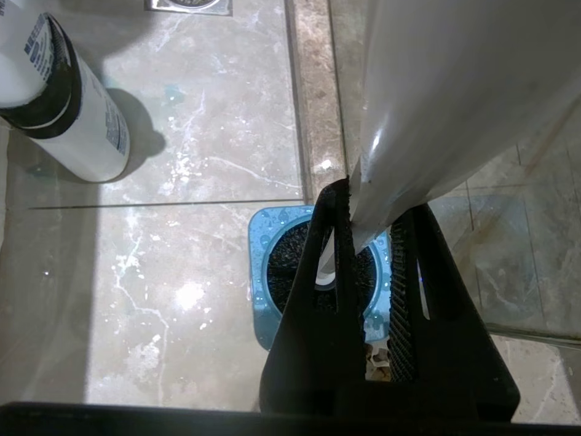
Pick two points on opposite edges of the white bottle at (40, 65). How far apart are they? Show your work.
Actual span ≈ 7.5 cm
Endpoints: (2, 119), (65, 32)
Apparent span = √((65 − 2)² + (119 − 32)²) = 107 px
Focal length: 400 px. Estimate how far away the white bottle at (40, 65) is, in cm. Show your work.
Depth = focal length × actual span ÷ apparent span = 400 × 7.5 ÷ 107 = 28.0 cm
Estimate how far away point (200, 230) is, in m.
0.435
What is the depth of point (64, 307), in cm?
39.3
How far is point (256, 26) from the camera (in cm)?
50.0
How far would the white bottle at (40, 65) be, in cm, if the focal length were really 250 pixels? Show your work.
Depth = focal length × actual span ÷ apparent span = 250 × 7.5 ÷ 107 = 17.5 cm
